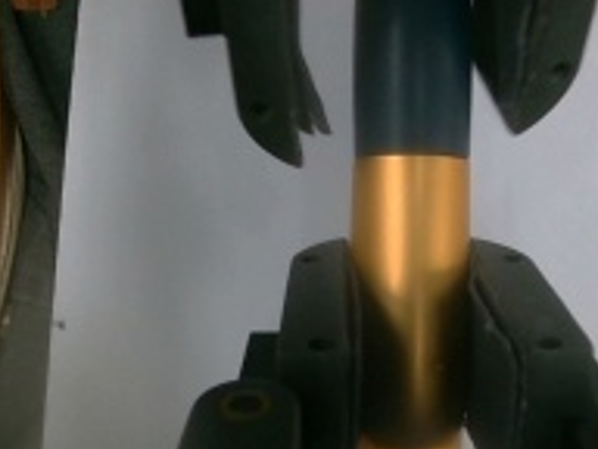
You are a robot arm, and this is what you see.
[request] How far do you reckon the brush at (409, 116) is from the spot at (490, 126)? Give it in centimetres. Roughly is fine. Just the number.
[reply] 7
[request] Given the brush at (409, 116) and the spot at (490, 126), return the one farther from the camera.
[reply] spot at (490, 126)
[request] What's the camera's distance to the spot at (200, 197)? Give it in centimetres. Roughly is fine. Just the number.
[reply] 16
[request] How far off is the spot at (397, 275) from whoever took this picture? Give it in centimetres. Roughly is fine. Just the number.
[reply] 8
